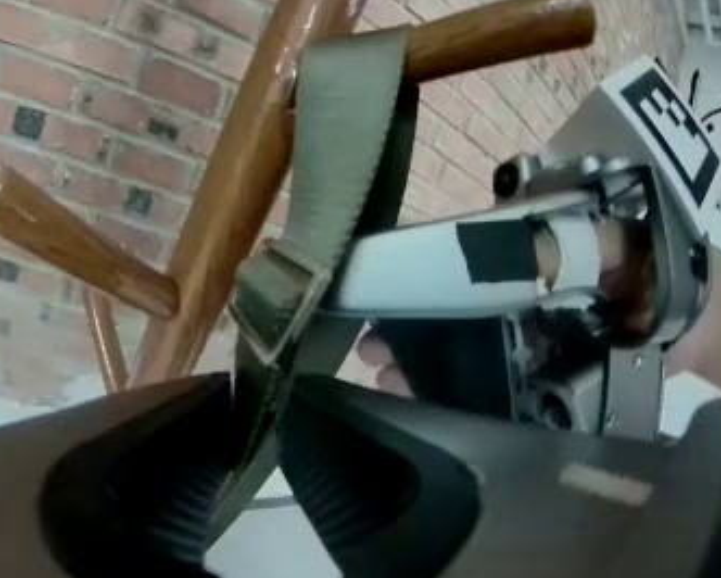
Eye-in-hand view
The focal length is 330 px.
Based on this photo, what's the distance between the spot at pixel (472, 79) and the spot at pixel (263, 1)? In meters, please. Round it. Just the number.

0.37

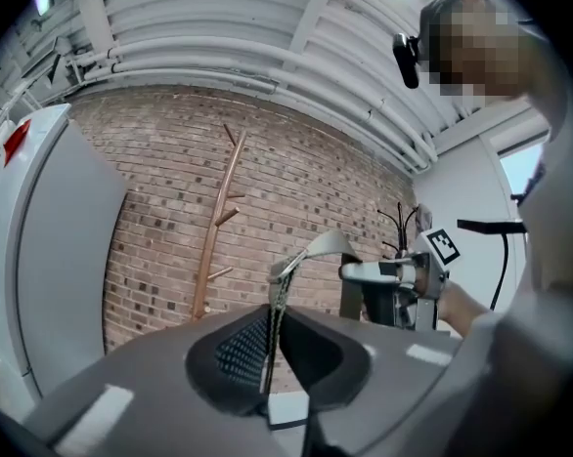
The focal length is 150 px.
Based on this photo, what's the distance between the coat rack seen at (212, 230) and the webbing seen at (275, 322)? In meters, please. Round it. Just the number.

0.40

